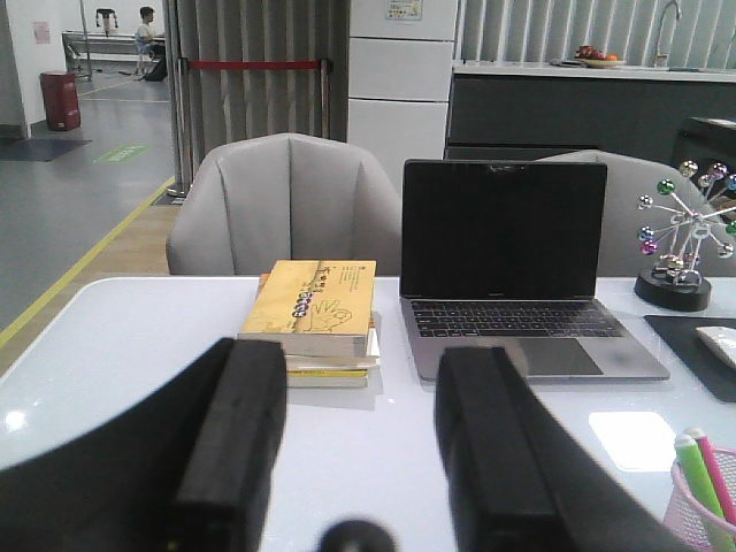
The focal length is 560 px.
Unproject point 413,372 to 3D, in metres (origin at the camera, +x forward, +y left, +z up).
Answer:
(0.681, -0.054, -0.147)

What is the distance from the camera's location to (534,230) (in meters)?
0.839

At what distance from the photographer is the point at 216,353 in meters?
0.105

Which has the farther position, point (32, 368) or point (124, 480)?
point (32, 368)

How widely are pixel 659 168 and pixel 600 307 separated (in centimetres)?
44.5

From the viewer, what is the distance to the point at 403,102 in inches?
127.92

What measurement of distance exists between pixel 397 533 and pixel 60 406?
38.0 centimetres

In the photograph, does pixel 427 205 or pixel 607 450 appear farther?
pixel 427 205

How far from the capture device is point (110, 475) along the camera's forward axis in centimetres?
6.9

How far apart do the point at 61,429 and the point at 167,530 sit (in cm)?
58.6

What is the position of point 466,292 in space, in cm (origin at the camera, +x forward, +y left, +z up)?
(85.0, -14.7, -6.4)

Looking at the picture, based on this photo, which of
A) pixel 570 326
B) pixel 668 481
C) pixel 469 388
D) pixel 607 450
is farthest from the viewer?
pixel 570 326

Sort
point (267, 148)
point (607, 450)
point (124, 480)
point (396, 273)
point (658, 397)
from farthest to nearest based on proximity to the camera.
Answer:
point (267, 148) > point (396, 273) > point (658, 397) > point (607, 450) > point (124, 480)

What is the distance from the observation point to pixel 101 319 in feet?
2.536

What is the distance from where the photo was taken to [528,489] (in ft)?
0.245

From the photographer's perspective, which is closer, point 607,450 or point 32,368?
point 607,450

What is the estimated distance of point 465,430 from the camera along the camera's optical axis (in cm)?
8.9

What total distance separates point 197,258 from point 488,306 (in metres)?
0.554

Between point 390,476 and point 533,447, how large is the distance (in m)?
0.476

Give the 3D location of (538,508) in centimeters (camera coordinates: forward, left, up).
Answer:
(7.1, -2.1, -3.2)

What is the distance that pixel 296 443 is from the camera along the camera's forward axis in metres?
0.559

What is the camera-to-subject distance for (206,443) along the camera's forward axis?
8.4cm

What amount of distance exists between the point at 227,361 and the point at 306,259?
111.3 cm
